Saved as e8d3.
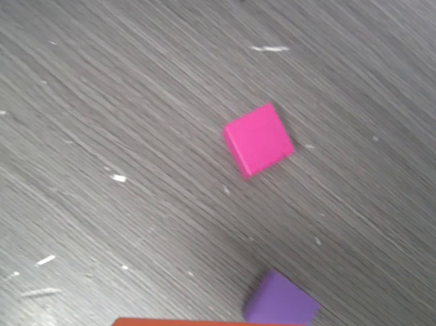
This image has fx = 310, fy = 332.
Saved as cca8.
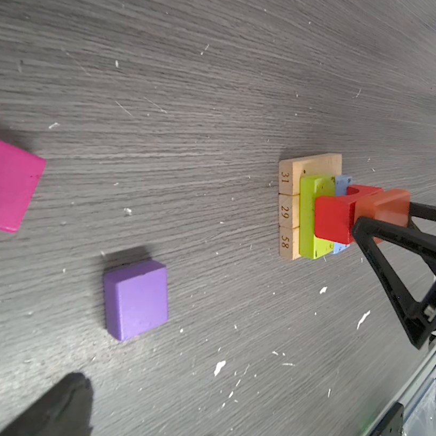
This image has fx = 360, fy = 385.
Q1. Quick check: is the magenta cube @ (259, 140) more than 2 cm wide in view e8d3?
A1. yes

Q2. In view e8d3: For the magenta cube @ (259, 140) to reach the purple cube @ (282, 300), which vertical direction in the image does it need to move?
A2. down

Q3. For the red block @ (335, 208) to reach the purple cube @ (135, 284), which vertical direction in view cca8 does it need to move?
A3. down

